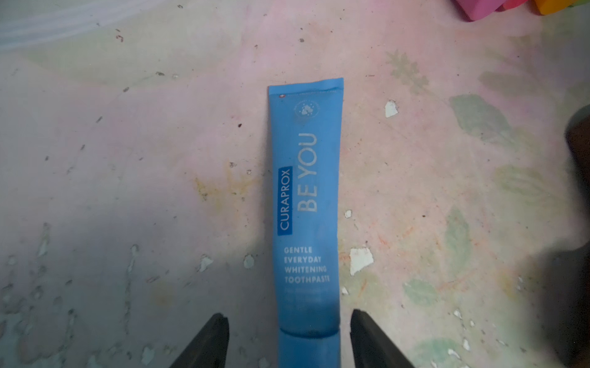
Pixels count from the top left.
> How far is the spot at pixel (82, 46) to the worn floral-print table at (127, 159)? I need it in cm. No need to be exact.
approx. 8 cm
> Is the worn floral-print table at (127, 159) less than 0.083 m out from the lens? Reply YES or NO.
NO
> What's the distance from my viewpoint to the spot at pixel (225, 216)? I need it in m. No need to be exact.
approx. 0.11 m
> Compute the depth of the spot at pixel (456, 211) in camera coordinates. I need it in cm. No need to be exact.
approx. 13 cm
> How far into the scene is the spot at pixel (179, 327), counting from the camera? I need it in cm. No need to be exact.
approx. 10 cm
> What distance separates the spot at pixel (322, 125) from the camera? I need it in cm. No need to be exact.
approx. 11 cm
